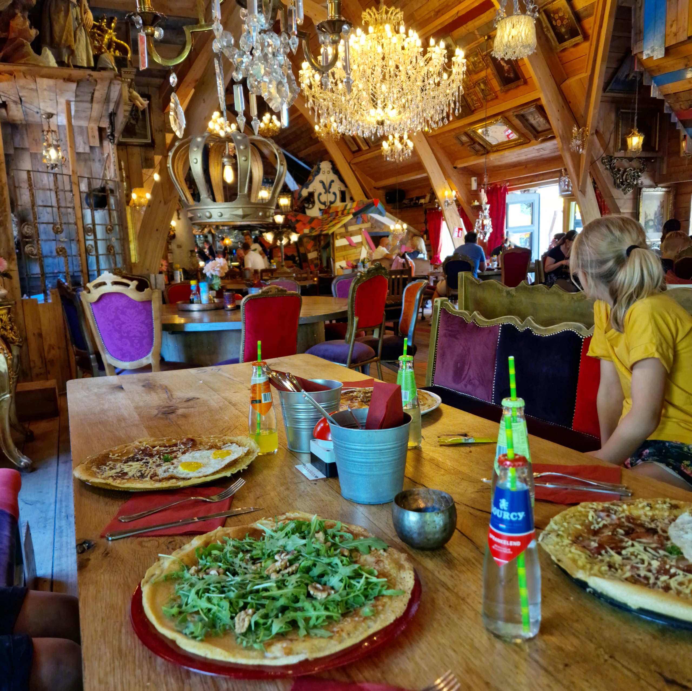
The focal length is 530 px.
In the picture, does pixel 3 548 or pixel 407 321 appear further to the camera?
pixel 407 321

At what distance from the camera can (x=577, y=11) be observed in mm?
6520

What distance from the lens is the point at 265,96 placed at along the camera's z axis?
2129 millimetres

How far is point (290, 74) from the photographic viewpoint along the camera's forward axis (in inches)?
92.5

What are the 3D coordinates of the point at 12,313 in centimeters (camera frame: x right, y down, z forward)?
(-274, -27, 438)

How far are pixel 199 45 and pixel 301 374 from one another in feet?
25.9

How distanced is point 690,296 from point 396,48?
16.7ft

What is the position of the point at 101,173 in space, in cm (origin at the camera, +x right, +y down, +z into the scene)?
(-312, -220, 680)

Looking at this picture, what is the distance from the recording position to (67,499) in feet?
8.98

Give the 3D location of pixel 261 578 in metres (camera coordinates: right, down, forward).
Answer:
(-0.11, 0.30, 0.69)

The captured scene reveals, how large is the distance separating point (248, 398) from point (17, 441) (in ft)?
8.97

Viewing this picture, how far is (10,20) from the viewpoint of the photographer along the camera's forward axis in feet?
14.7

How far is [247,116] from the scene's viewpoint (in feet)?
46.2

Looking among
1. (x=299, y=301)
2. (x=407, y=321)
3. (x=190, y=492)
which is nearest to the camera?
(x=190, y=492)

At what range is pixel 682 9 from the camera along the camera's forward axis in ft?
16.6

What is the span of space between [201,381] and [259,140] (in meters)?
1.97

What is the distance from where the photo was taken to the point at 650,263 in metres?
1.55

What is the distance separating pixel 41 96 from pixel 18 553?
4990mm

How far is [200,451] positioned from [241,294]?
13.7ft

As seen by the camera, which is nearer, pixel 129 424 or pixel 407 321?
pixel 129 424

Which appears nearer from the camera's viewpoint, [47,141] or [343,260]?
[47,141]

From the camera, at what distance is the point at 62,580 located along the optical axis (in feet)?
6.61

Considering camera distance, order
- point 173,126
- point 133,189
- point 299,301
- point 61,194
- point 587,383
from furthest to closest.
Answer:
point 133,189, point 61,194, point 299,301, point 173,126, point 587,383
